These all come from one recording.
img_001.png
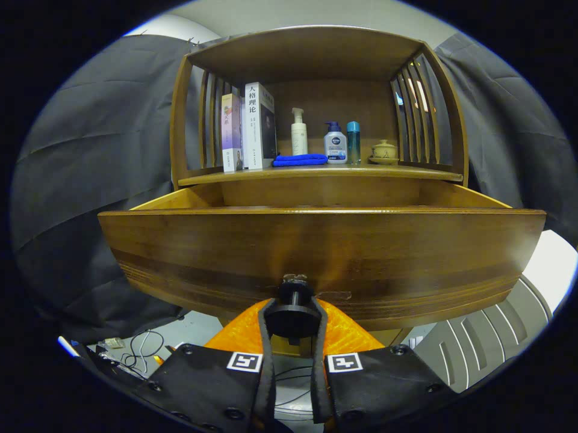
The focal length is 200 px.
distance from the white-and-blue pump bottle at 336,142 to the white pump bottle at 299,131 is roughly 4 in
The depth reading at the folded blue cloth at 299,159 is 18 in.
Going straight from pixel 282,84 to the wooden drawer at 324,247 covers 27 in.
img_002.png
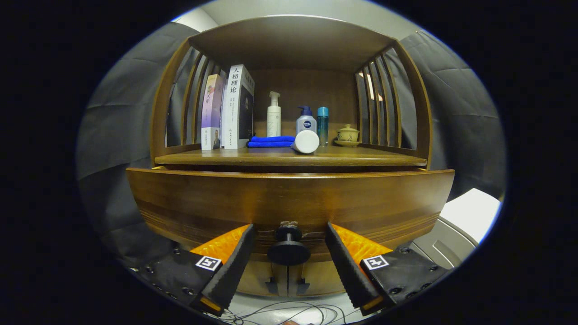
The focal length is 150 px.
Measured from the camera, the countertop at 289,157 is 8 in away.
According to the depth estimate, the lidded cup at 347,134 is 17 in from the camera.
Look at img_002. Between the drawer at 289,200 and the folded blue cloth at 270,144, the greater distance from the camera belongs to the folded blue cloth.
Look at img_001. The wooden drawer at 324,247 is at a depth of 5 in.
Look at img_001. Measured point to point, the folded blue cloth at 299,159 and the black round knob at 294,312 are 17 in apart.
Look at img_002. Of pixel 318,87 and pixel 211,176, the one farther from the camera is pixel 318,87.
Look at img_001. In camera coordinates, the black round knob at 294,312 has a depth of 4 in.
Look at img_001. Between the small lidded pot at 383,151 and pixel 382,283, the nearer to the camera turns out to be pixel 382,283.
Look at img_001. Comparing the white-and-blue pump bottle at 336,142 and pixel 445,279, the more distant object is the white-and-blue pump bottle at 336,142.
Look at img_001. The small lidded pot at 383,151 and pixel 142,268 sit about 23 in from each other.
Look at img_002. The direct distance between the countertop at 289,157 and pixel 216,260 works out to 6 in.
